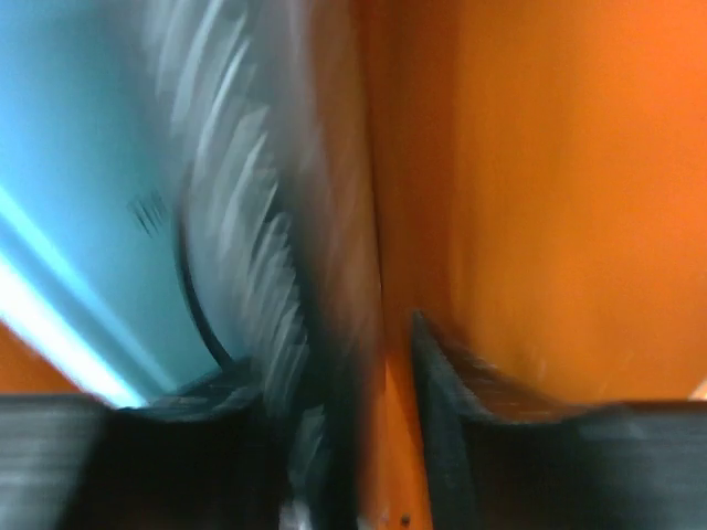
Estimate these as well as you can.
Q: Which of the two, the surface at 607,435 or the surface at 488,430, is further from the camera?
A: surface at 488,430
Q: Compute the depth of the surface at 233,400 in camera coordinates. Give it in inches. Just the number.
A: 3.1
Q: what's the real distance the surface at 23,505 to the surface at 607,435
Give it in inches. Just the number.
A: 2.0
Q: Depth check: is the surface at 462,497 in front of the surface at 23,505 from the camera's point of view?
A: No.
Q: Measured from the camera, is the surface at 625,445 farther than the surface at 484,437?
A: No.
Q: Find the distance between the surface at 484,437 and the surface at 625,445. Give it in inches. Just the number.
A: 1.3
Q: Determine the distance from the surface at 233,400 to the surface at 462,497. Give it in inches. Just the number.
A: 1.9
